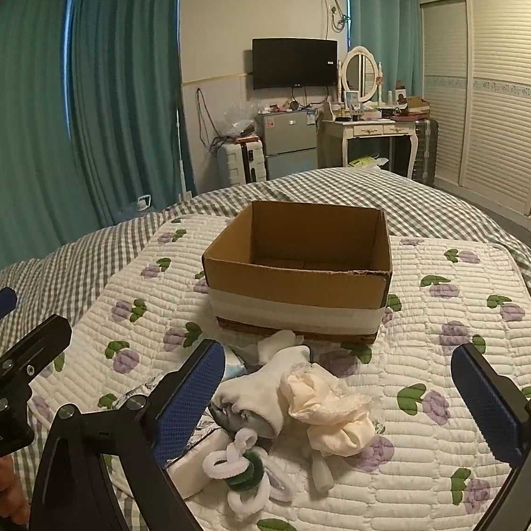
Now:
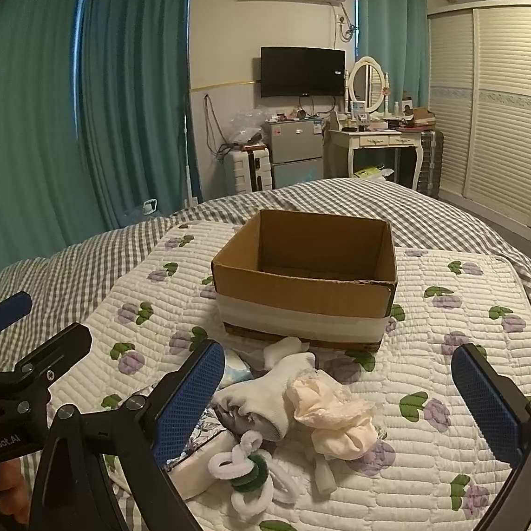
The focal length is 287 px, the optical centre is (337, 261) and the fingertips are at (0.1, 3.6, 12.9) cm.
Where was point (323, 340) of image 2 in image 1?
[318, 332]
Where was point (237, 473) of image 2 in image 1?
[232, 471]
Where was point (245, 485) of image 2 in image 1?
[241, 484]
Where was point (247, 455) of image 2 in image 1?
[242, 453]
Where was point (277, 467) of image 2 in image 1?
[273, 464]
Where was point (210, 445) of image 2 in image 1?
[204, 443]
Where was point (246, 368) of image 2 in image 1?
[240, 363]
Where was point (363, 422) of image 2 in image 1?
[360, 417]
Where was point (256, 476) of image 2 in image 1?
[252, 475]
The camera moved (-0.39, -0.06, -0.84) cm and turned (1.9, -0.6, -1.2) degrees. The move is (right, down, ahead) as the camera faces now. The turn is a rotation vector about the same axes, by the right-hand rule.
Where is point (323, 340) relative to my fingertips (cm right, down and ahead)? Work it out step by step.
Match in image 1: (318, 332)
Lens distortion: small
With the camera's turn undone = (318, 332) rotated by (-1.9, 0.6, 1.2) degrees = (319, 342)
Shift in x = 319 - 323 = -4 px, too small to triangulate
Depth ≈ 34.6 cm
Right of the camera ≈ -1.8 cm
Down from the camera ≈ 9.8 cm
Offset = (right, down, depth) - fingertips = (-1.8, 9.8, 34.6) - (0.1, 3.6, 12.9) = (-1.9, 6.2, 21.7) cm
Between the fingers? no
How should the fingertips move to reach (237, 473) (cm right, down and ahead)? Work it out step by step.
Match in image 1: (232, 471)
Lens distortion: too large to triangulate
Depth ≈ 17.1 cm
Right of the camera ≈ -7.9 cm
Down from the camera ≈ 16.8 cm
Offset = (right, down, depth) - fingertips = (-7.9, 16.8, 17.1) - (0.1, 3.6, 12.9) = (-8.0, 13.2, 4.2) cm
Between the fingers? no
